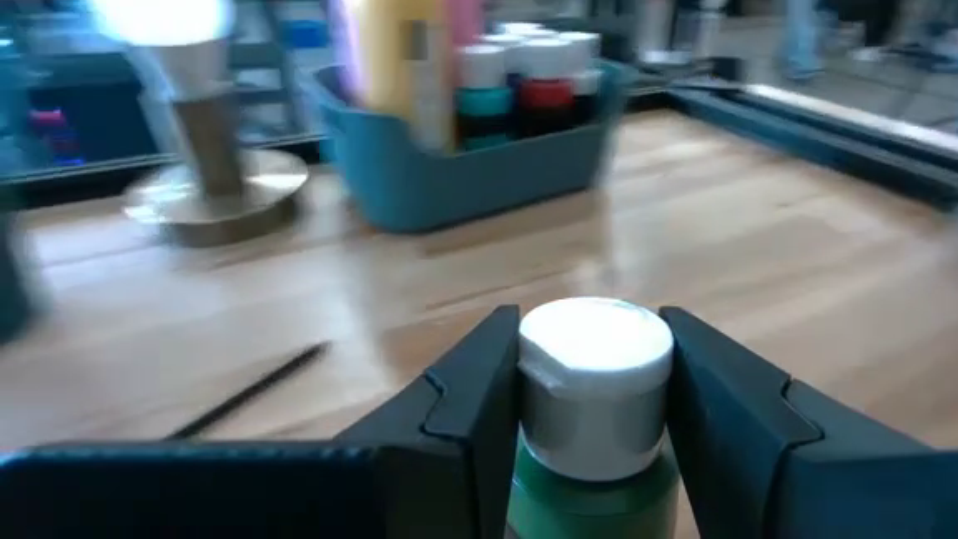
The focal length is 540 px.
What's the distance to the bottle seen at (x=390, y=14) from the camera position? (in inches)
about 10.9in

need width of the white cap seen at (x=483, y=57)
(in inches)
about 1.1in

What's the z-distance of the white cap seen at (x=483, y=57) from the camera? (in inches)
about 12.6in

